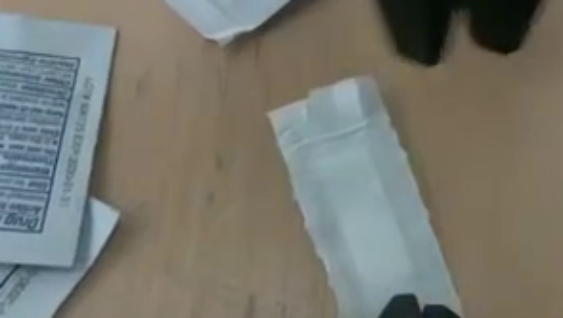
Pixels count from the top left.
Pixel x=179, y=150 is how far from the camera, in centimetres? Estimated at 11.8 centimetres.
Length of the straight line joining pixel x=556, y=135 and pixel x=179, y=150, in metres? Around 0.077 metres.
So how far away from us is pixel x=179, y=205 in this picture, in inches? It's roughly 4.5 inches from the lens.
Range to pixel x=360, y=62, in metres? The camera is 0.129 metres from pixel x=360, y=62.
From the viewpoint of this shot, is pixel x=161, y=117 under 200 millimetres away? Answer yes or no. Yes
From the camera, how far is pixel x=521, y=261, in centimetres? Depth: 11.3 centimetres.
